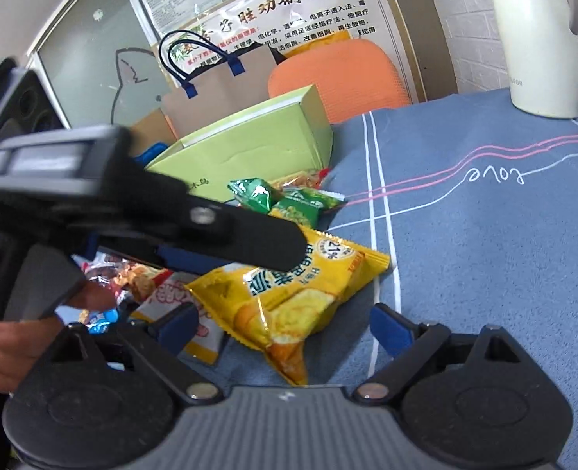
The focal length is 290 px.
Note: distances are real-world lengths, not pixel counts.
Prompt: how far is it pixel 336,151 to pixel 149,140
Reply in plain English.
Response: A string stretched from pixel 336,151 to pixel 149,140 would measure 82.9 centimeters.

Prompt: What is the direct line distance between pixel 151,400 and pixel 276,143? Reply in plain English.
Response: In the real scene, pixel 151,400 and pixel 276,143 are separated by 30.7 centimeters, point to point.

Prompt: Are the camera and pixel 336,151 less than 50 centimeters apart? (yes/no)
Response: Yes

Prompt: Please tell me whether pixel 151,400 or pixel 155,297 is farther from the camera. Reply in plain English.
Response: In terms of distance to the camera, between pixel 151,400 and pixel 155,297 the larger belongs to pixel 155,297.

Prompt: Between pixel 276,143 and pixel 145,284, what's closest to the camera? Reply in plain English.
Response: Of pixel 276,143 and pixel 145,284, the shallower in depth is pixel 145,284.

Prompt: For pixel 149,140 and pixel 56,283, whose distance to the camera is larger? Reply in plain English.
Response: When pixel 149,140 and pixel 56,283 are compared by camera distance, the farther is pixel 149,140.

